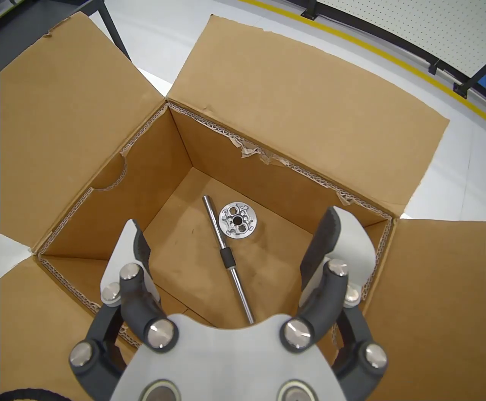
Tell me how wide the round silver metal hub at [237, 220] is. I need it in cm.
approx. 5.9 centimeters
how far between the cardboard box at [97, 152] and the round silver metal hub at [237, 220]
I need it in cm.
approx. 19.8 centimeters
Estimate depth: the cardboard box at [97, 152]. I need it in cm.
approx. 20.1 centimeters
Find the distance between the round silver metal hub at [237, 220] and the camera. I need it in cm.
approx. 28.5 centimeters
